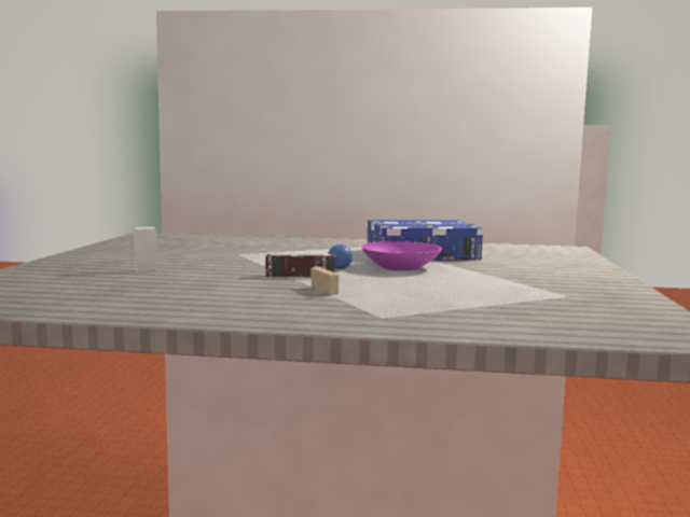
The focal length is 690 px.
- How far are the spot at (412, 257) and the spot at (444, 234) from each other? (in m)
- 0.158 m.
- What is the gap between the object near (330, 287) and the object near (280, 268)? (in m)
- 0.062 m.
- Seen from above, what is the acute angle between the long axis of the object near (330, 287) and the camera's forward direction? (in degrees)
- 26 deg.
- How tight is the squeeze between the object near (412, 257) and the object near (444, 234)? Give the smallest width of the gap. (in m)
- 0.006 m.
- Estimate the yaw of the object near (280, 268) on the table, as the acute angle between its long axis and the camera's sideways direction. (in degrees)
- 1 deg.
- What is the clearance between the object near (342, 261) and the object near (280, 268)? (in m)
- 0.032 m.
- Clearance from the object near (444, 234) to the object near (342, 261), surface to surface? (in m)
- 0.092 m.
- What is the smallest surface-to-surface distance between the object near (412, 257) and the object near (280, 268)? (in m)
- 0.065 m.
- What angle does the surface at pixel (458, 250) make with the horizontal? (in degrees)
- 90 deg.
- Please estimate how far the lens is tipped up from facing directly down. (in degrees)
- 81 deg.
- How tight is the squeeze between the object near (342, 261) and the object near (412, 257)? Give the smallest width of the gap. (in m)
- 0.018 m.
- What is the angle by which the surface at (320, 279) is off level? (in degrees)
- 89 deg.
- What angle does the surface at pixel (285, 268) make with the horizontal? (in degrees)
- 90 deg.
